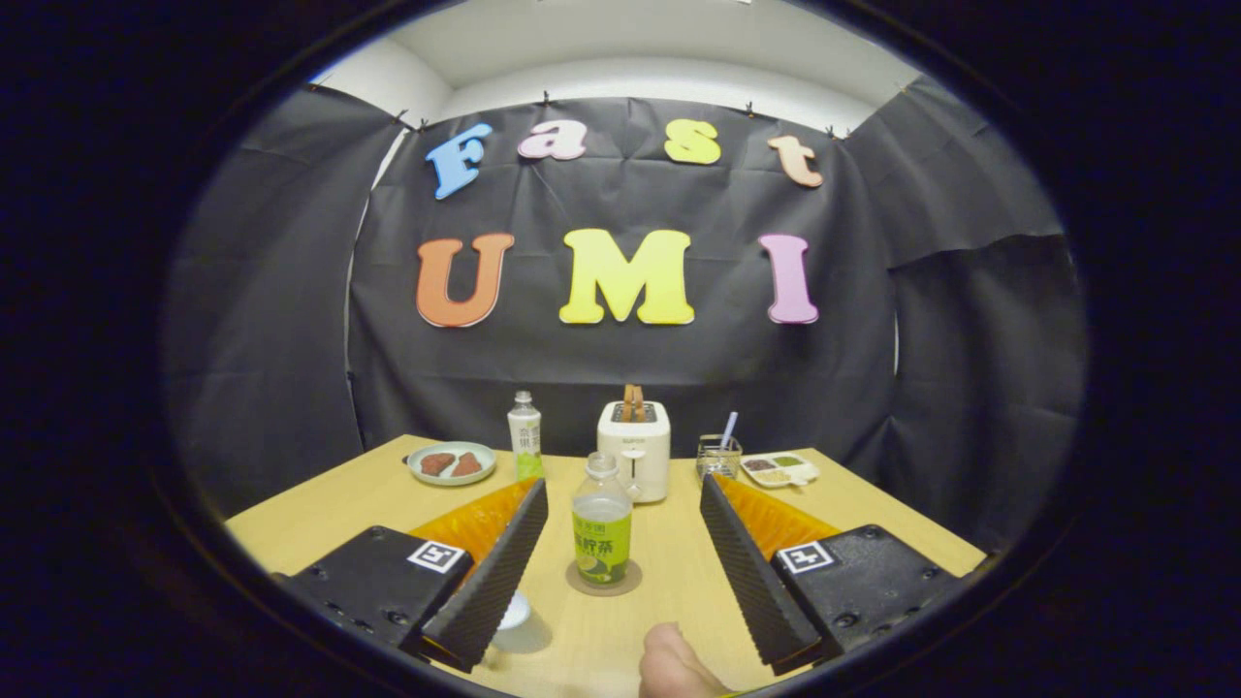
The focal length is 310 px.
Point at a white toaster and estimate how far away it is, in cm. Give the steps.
Location: (635, 439)
Endpoints: (601, 451), (669, 451)
Apparent size = 669 - 601 = 68 px
Physical size ≈ 10.6 cm
Depth = focal length · physical size / apparent size = 310 · 10.6 / 68 = 48.3 cm
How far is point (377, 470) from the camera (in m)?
0.427
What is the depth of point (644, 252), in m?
0.771
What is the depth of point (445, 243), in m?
0.732
